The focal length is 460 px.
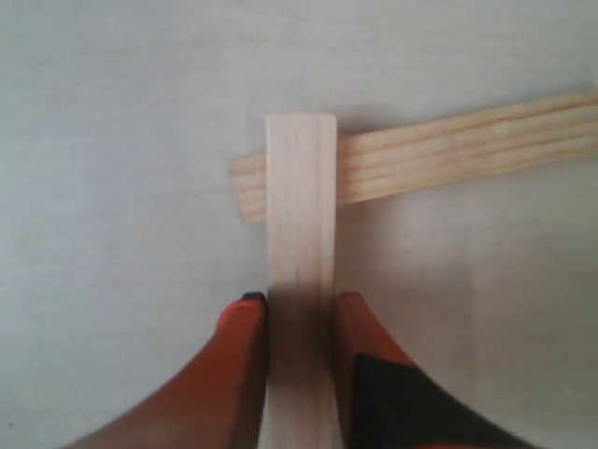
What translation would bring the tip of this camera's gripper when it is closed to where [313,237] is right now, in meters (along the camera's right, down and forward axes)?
(0.002, -0.024, -0.006)

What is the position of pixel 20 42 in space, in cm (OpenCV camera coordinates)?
(-7.7, -4.5, 12.9)

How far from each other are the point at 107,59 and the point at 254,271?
7.3cm

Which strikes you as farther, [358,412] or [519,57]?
[519,57]

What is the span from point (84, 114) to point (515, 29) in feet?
0.412

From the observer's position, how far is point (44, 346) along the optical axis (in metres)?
0.136

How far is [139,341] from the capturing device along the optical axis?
137 millimetres

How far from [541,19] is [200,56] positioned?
9.9 centimetres

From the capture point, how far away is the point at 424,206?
135 mm

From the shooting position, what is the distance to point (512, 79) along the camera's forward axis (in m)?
0.134

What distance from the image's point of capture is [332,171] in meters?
0.113

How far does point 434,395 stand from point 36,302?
0.382 ft

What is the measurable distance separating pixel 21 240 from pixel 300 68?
9.4 cm

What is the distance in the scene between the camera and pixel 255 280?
0.137 metres

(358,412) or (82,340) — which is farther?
(82,340)

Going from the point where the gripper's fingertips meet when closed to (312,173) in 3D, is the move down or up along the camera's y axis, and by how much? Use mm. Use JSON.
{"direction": "up", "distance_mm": 39}

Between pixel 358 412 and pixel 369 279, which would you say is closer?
pixel 358 412

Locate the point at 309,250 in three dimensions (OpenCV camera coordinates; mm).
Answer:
(3, 11, 114)

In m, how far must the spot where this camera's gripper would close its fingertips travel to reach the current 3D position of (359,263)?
0.027

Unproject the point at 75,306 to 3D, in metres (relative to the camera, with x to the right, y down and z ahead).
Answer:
(-0.065, 0.030, 0.136)

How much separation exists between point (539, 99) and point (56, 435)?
17.0 cm

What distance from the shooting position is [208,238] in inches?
5.33

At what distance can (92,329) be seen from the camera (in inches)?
5.37

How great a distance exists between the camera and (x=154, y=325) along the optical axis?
0.137 metres

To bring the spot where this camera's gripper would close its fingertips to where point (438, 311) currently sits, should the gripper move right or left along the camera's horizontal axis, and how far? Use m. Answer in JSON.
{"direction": "right", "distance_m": 0.040}
